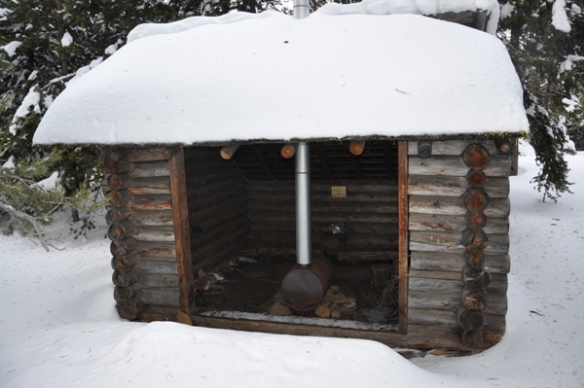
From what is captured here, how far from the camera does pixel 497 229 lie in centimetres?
523

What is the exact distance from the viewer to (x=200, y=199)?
8828 mm

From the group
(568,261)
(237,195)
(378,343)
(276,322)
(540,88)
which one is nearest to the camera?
(378,343)

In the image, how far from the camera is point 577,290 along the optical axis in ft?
23.7

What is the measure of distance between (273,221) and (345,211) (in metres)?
1.97

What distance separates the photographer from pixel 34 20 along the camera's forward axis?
11.5 meters

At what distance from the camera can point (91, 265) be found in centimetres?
1012

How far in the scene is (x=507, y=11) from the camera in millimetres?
11172

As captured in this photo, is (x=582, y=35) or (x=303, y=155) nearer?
(x=303, y=155)

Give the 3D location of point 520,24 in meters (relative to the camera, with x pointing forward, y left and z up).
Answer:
(11.31, -6.43, 4.77)

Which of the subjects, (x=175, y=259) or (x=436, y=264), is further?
(x=175, y=259)

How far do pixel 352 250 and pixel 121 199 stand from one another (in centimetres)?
583

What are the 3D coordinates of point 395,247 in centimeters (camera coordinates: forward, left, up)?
(992, -256, -132)

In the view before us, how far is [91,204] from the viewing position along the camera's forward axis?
225 inches

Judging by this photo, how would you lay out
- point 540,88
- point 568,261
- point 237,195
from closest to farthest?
point 568,261, point 237,195, point 540,88

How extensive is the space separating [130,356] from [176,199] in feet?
8.19

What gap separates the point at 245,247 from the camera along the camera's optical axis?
10898 millimetres

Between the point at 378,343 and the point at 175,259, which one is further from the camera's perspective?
the point at 175,259

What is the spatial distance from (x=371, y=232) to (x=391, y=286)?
2932 mm

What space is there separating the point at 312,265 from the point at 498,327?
9.57 ft

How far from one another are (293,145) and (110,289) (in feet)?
16.4

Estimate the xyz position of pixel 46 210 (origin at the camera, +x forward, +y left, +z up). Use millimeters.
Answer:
(5844, 3576, -241)

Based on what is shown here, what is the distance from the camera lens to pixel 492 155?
16.8ft
